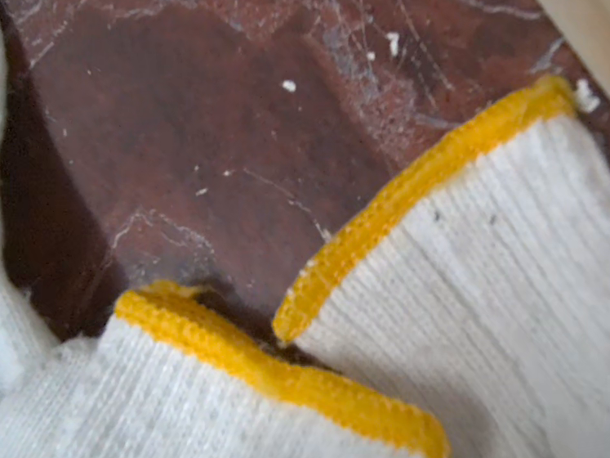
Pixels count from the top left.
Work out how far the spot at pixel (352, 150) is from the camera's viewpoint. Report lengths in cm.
around 12.6 cm

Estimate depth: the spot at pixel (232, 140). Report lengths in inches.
around 5.3 in

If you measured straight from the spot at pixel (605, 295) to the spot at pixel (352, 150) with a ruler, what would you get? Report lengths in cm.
around 5.9 cm

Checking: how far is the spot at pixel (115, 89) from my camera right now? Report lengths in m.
around 0.145 m

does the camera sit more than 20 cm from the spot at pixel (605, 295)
no

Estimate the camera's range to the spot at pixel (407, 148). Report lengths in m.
around 0.123 m

